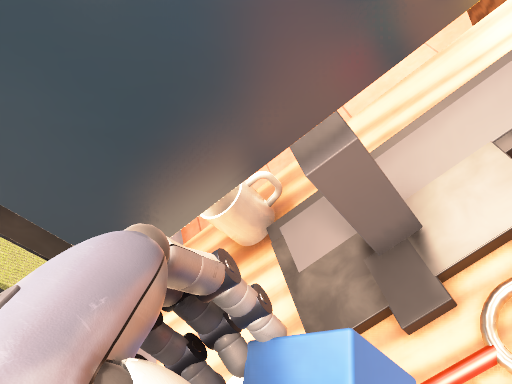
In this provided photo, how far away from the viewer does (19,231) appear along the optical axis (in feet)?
1.357

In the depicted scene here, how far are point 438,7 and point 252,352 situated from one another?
31.6 centimetres

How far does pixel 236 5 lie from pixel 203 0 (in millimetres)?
24

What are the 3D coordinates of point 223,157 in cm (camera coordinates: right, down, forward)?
(-2.9, -3.0, 41.3)

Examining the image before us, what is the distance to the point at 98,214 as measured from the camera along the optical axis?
0.418 metres

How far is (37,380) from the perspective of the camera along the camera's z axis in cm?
7.8

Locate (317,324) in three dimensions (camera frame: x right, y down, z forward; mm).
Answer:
(71, 154, 543)

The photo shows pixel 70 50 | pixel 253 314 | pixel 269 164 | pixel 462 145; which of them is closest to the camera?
pixel 253 314

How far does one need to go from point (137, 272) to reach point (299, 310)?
1.562ft

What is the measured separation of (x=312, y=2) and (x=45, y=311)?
314 millimetres

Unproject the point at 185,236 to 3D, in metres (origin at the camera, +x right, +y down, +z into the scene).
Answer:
(-0.315, 0.199, 2.092)

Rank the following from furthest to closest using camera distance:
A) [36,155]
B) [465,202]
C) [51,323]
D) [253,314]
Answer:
[465,202]
[36,155]
[253,314]
[51,323]

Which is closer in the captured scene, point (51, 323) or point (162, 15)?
point (51, 323)

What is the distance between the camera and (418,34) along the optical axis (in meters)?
0.386

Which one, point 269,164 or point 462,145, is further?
point 269,164

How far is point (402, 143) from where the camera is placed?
0.617 m

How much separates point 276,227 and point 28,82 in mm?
414

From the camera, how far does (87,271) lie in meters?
0.108

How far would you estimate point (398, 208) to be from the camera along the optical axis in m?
0.501

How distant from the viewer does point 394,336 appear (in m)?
0.502

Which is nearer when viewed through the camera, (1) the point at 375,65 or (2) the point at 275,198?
(1) the point at 375,65

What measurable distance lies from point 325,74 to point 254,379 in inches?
10.60

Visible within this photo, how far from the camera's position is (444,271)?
1.603 ft
